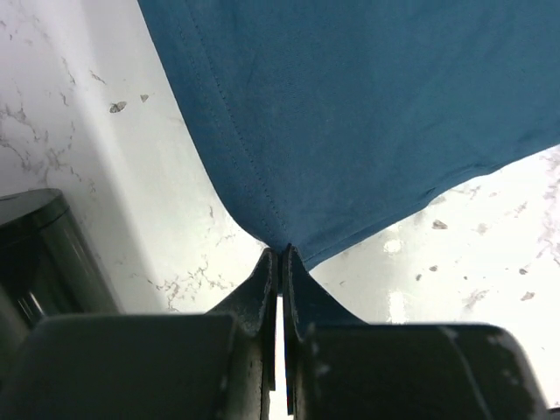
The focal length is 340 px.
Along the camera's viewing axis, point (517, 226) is 9 in out.
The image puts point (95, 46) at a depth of 7 in.
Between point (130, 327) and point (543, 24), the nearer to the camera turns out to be point (130, 327).
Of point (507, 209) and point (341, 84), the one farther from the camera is point (507, 209).
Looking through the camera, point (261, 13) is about 7 in away.
